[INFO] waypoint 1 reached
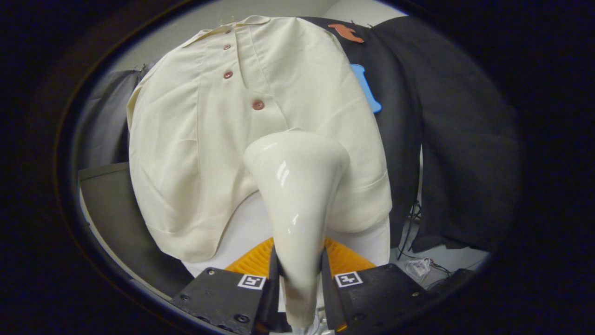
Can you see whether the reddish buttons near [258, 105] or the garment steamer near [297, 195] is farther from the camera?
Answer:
The reddish buttons.
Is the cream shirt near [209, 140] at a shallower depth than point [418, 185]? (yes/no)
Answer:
Yes.
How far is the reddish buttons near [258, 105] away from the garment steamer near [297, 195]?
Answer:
About 13 centimetres.
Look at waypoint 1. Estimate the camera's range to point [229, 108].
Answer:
About 16 centimetres.
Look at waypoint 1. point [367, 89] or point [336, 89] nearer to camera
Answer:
Point [336, 89].
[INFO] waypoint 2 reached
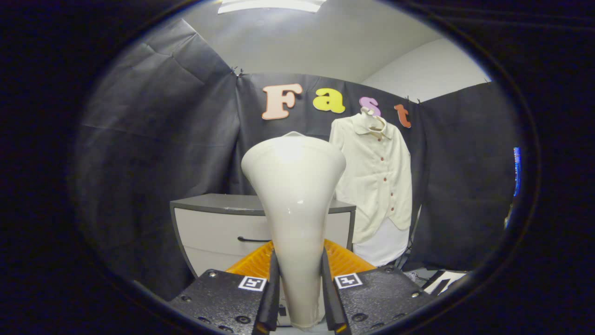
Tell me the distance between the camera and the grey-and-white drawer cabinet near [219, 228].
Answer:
About 33 centimetres.
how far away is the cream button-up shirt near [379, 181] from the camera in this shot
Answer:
About 57 centimetres.
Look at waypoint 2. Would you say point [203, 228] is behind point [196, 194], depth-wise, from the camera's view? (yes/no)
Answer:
No.
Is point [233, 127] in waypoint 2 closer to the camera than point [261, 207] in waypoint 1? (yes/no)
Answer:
No.
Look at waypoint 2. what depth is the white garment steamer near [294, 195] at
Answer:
About 11 centimetres.
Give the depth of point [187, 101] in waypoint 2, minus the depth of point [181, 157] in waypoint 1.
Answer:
32 centimetres.
